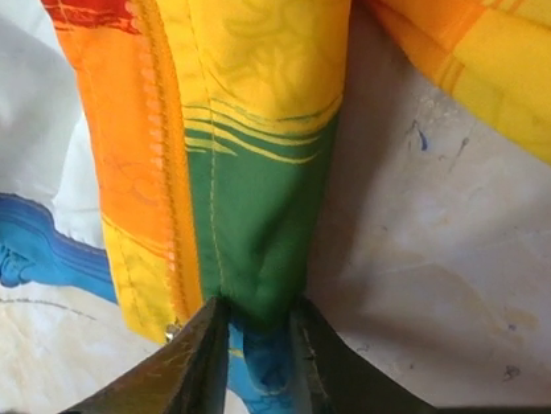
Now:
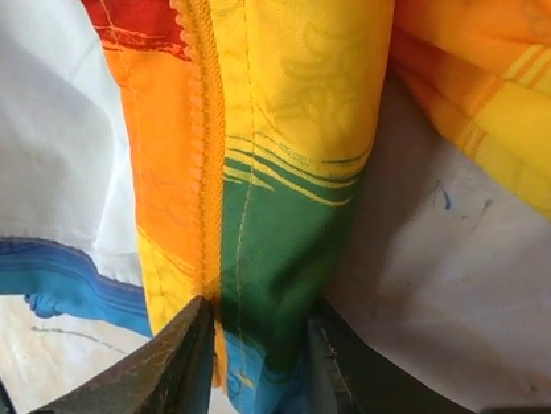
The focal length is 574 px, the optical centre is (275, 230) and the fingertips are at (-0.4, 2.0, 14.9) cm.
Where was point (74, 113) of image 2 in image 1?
[35, 68]
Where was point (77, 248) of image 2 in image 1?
[37, 201]
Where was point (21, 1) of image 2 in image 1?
out of view
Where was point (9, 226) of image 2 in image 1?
out of view
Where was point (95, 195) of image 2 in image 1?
[55, 148]
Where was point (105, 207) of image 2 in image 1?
[65, 164]
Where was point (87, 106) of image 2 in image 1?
[45, 57]
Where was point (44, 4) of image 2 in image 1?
out of view
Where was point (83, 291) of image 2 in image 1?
[43, 248]
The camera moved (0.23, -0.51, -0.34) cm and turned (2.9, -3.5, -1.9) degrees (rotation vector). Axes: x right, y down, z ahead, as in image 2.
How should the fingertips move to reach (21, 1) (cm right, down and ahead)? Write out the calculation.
In image 1: out of view, so can't triangulate
Estimated depth ≈ 15.4 cm
Right of the camera = (x − centre x) × depth / focal length = (21 − 275) × 15.4 / 574 = -6.8 cm
Down from the camera = (y − centre y) × depth / focal length = (1 − 230) × 15.4 / 574 = -6.1 cm
From the fingertips = (right, down, depth) − fingertips = (-6.8, -6.1, 15.4) − (-0.4, 2.0, 14.9) = (-6.4, -8.1, 0.5) cm
Between the fingers? no
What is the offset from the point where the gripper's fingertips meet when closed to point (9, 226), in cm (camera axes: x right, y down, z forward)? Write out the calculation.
In image 1: out of view, so can't triangulate
Estimated depth ≈ 17.7 cm
Right of the camera = (x − centre x) × depth / focal length = (9 − 275) × 17.7 / 574 = -8.2 cm
Down from the camera = (y − centre y) × depth / focal length = (226 − 230) × 17.7 / 574 = -0.1 cm
From the fingertips = (right, down, depth) − fingertips = (-8.2, -0.1, 17.7) − (-0.4, 2.0, 14.9) = (-7.8, -2.1, 2.8) cm
Between the fingers? no
